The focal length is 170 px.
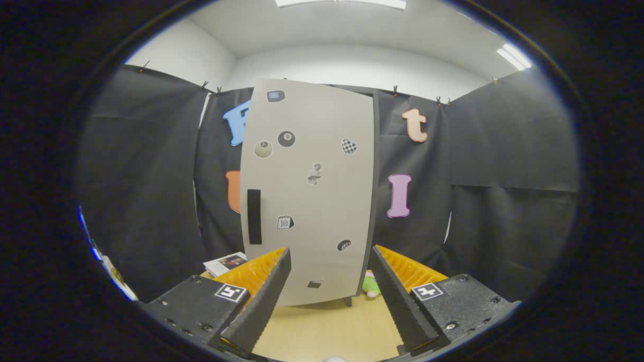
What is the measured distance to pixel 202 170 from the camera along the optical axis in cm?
99.0

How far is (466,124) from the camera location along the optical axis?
0.80 m

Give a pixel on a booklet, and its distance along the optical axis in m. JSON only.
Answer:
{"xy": [225, 262], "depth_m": 0.654}

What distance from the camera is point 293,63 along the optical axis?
1.12m

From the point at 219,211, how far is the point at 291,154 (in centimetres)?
89.9

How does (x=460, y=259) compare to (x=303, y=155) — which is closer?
(x=303, y=155)

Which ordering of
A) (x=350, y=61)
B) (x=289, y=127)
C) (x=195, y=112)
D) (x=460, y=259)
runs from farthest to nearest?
(x=350, y=61)
(x=195, y=112)
(x=460, y=259)
(x=289, y=127)

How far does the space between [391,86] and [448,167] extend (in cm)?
79.8

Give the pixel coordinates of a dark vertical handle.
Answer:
[254, 215]

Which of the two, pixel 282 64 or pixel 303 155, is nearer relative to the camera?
pixel 303 155

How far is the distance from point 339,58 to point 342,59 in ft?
0.09

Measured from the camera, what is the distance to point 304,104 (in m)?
0.38

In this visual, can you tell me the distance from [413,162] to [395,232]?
1.717ft

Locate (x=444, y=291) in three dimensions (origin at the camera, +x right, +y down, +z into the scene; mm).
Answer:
(68, 70, 57)

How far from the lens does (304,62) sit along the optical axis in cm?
111.1

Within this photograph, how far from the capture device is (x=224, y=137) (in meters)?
1.02

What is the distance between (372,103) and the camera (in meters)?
0.46

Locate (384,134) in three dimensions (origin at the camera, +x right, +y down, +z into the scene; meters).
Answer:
(0.392, -0.344, 1.014)

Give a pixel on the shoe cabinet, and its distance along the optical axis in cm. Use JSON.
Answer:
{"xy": [310, 197], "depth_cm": 38.7}

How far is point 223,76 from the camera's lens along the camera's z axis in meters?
1.12
